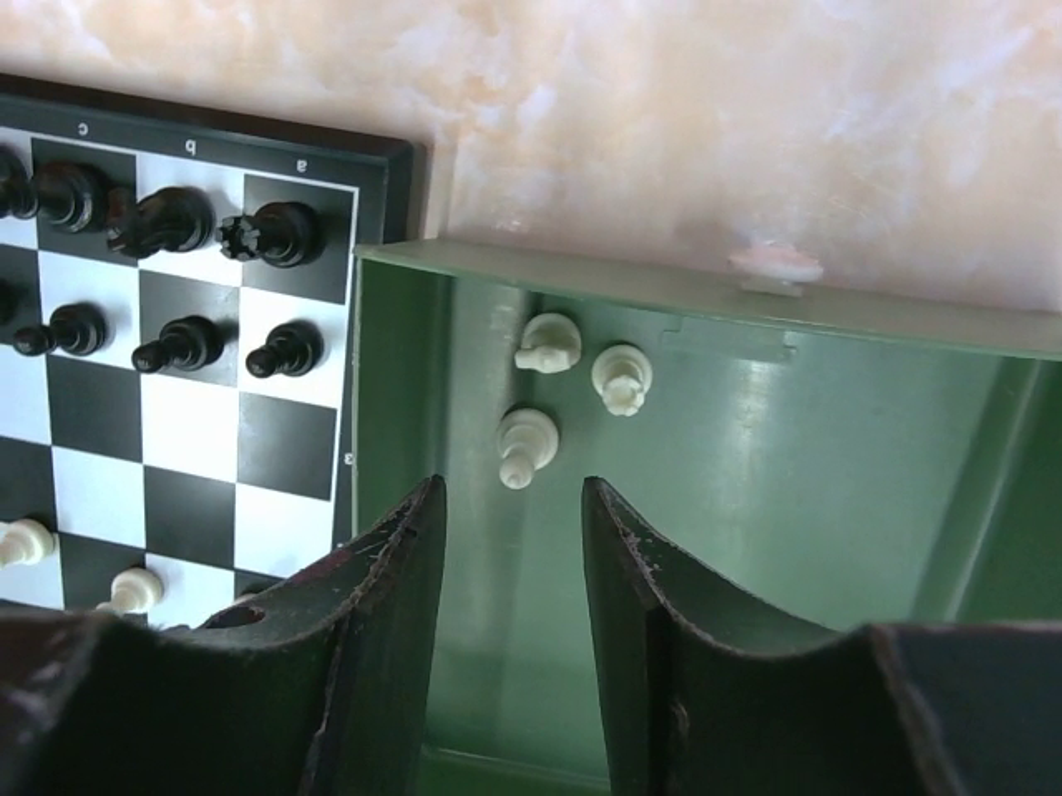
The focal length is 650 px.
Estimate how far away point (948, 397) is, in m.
0.189
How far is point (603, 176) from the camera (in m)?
0.183
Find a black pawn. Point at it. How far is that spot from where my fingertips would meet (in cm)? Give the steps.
Where the fingertips would meet: pixel (514, 491), depth ≈ 14.9 cm
Black pawn: pixel (292, 349), depth ≈ 18.2 cm
Forward = object depth - fingertip depth = 18.2 - 14.9 = 3.3 cm
Right of the fingertips ≈ -6.3 cm
Down from the fingertips ≈ -3.5 cm
Distance = √(forward² + right² + down²) = √(3.3² + (-6.3)² + (-3.5)²) = 7.9 cm
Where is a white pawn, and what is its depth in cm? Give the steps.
Location: (138, 587)
Edges: (111, 583), (151, 606)
Apparent size = √((151 - 111)² + (606 - 583)²) = 46 px
Real size ≈ 1.5 cm
Depth = focal length · real size / apparent size = 650 · 1.5 / 46 = 21.2 cm
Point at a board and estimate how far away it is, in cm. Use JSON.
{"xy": [208, 480], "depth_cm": 20.7}
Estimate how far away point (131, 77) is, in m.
0.189
